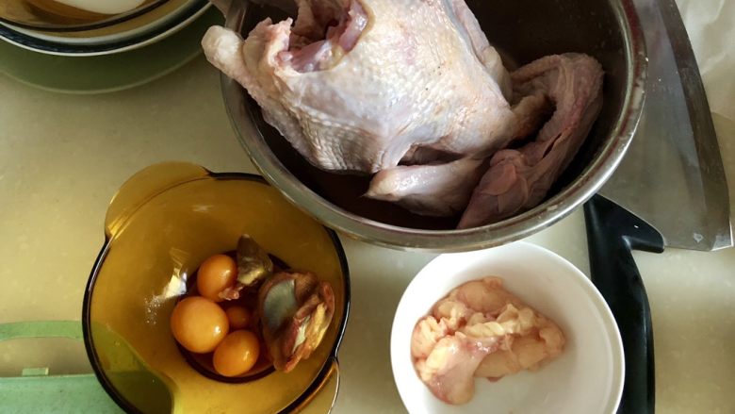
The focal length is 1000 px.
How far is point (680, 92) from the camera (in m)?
0.57
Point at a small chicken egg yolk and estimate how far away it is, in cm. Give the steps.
Pixel: (199, 324)
Edges: (174, 307), (221, 339)
Apparent size = √((221 - 174)² + (339 - 307)²) = 57 px
True size ≈ 3.0 cm
Distance from the camera = focal length × true size / apparent size = 1000 × 3.0 / 57 = 52.6 cm
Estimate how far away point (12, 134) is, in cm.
61.8
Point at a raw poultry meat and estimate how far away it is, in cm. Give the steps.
Pixel: (481, 339)
Edges: (413, 358), (550, 321)
Apparent size = √((550 - 413)² + (358 - 321)²) = 142 px
True size ≈ 7.5 cm
Distance from the camera = focal length × true size / apparent size = 1000 × 7.5 / 142 = 52.8 cm
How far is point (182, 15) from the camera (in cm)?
57.4
